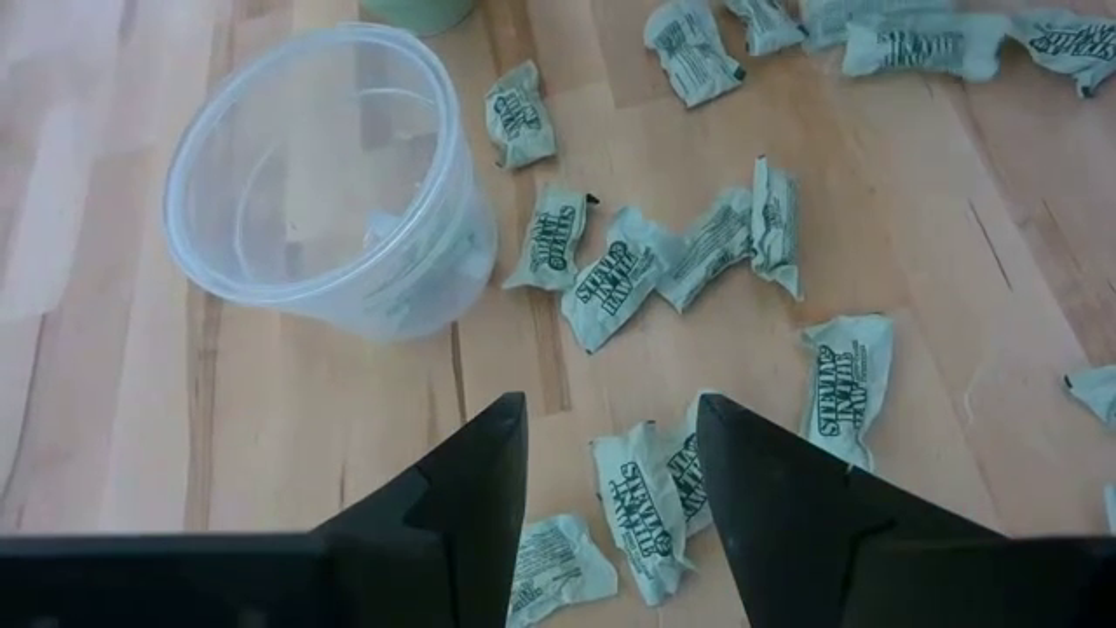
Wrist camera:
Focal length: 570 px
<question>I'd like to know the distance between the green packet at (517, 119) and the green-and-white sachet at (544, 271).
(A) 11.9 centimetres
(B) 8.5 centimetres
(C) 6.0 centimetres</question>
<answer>B</answer>
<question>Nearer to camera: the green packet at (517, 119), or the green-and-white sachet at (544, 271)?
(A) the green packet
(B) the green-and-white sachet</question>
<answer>B</answer>
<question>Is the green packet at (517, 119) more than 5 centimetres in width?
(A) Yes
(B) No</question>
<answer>B</answer>
